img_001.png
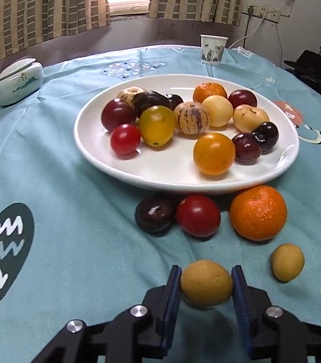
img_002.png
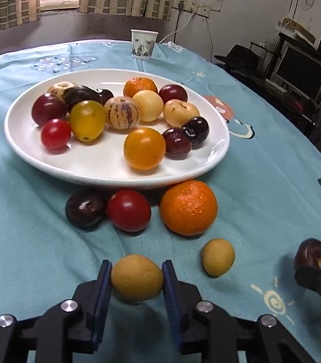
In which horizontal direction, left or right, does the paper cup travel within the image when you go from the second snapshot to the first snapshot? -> right
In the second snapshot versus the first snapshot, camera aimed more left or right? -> right
